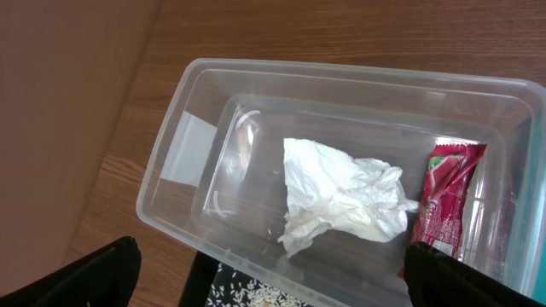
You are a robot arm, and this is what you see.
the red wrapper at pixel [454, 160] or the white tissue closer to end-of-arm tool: white tissue
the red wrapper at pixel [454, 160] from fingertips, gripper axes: right by 16.7 cm; down by 4.5 cm; forward by 15.5 cm
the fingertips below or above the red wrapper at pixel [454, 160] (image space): below
